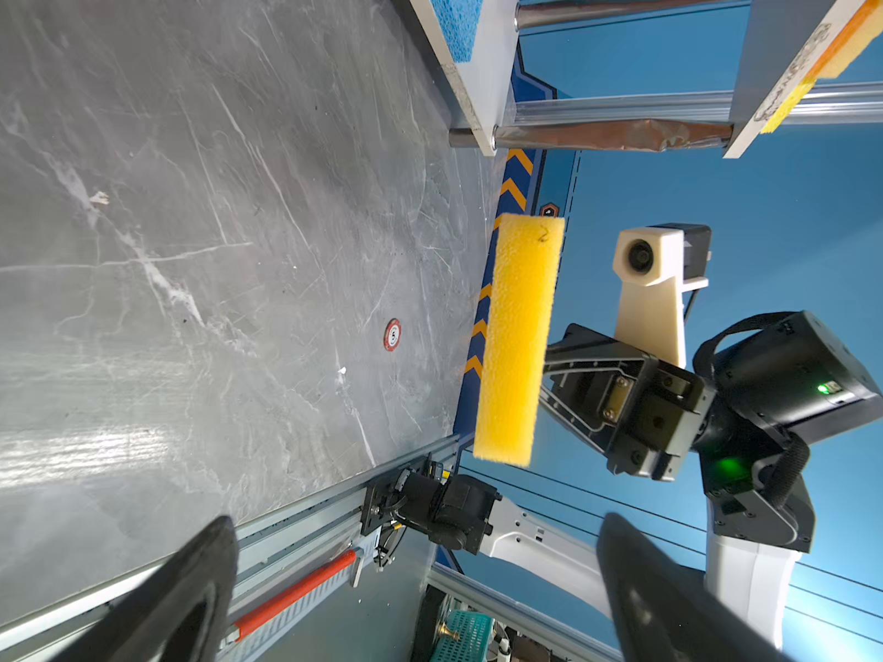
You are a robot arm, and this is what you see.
> How distant is the blue sponge from the gripper fingertips, in centimetres?
About 39.1 cm.
